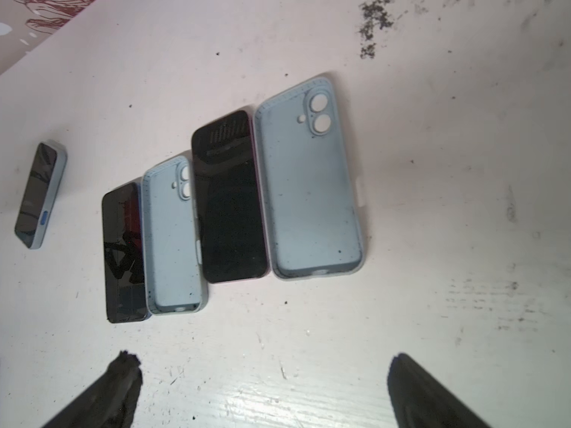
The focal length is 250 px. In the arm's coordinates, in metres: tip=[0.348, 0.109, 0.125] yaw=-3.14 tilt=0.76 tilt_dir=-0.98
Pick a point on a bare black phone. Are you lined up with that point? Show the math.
Bare black phone: pixel (223, 151)
Going straight down, the gripper lands at: (333, 311)
Gap right in the image: about -0.097 m
Gap up in the image: about 0.135 m
Image right, in the arm's axes = (cos(yaw), sin(yaw)) = (cos(-3.14), sin(-3.14)) = (-1.000, -0.002)
Image up, in the arm's axes = (-sin(yaw), cos(yaw)) = (0.002, -1.000)
Move = gap right * image right + gap up * image up = -0.097 * (-1.000, -0.002) + 0.135 * (0.002, -1.000) = (0.097, -0.135) m
Target = tip + move = (0.348, 0.109) + (0.097, -0.135) = (0.445, -0.026) m
Length of the move = sqrt(0.097^2 + (-0.135)^2) = 0.166 m
Lined up (within 0.02 m)? 0.166 >= 0.02, so no
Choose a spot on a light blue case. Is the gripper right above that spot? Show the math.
Light blue case: pixel (308, 202)
Going straight down, the gripper lands at: (333, 311)
Gap right in the image: about -0.016 m
Gap up in the image: about 0.081 m
Image right, in the arm's axes = (cos(yaw), sin(yaw)) = (cos(-3.14), sin(-3.14)) = (-1.000, -0.002)
Image up, in the arm's axes = (-sin(yaw), cos(yaw)) = (0.002, -1.000)
Move = gap right * image right + gap up * image up = -0.016 * (-1.000, -0.002) + 0.081 * (0.002, -1.000) = (0.016, -0.081) m
Target = tip + move = (0.348, 0.109) + (0.016, -0.081) = (0.364, 0.028) m
Length of the move = sqrt(0.016^2 + (-0.081)^2) = 0.083 m
Lined up (within 0.02 m)? 0.083 >= 0.02, so no
